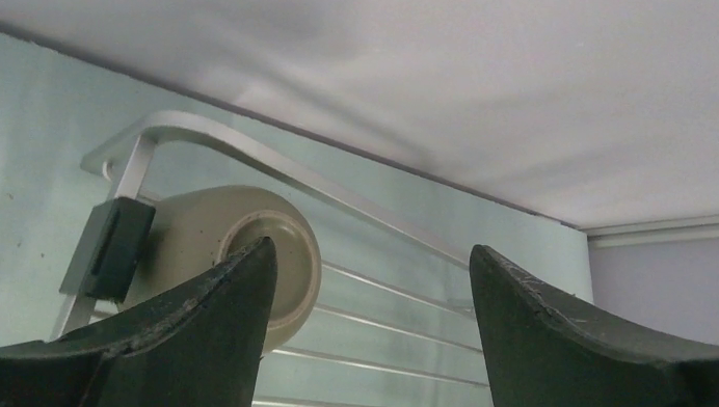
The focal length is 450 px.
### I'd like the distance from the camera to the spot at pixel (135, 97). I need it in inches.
approx. 8.9 in

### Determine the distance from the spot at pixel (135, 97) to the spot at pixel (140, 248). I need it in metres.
approx. 0.122 m

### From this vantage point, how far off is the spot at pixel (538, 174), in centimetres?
approx. 40.6 cm

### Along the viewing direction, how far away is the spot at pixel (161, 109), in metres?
approx. 0.233 m

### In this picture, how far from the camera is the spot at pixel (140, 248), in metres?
approx. 0.134 m

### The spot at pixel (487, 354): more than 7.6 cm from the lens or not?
yes

